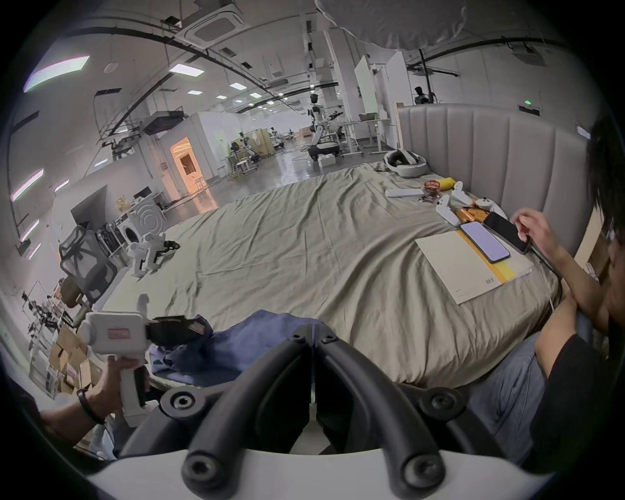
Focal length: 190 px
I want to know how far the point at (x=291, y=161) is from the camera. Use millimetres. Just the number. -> 4802
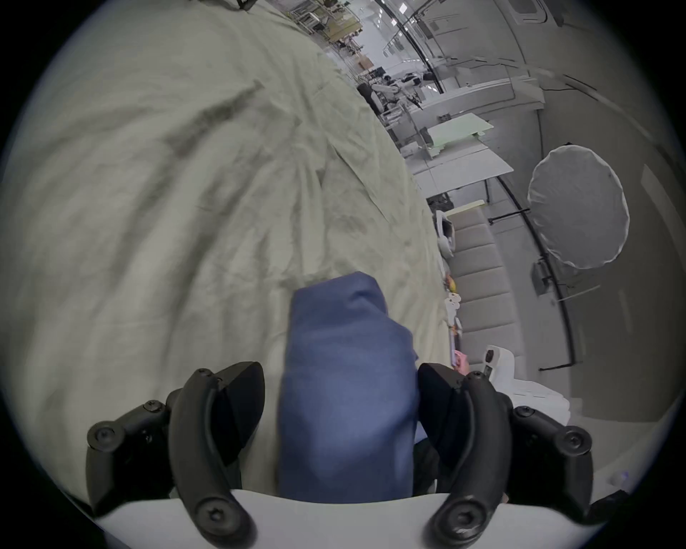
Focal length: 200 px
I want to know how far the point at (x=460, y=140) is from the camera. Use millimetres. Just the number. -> 3085
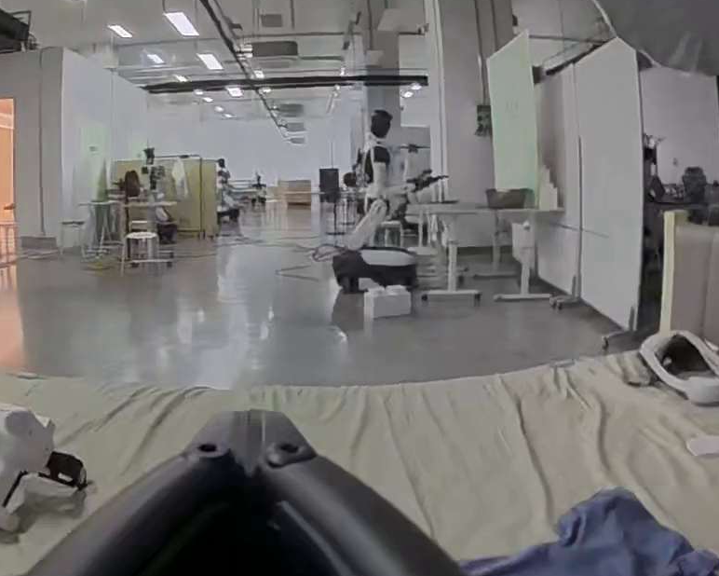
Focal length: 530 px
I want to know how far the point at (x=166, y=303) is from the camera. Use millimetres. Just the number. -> 4259
